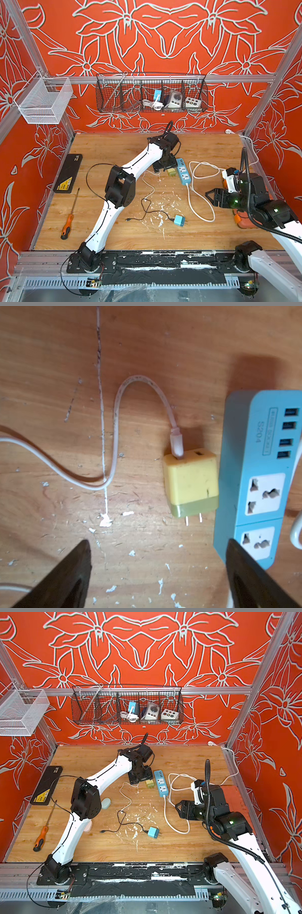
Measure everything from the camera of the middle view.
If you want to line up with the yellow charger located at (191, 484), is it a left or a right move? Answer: right
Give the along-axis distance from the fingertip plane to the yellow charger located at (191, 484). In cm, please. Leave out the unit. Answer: 4.5
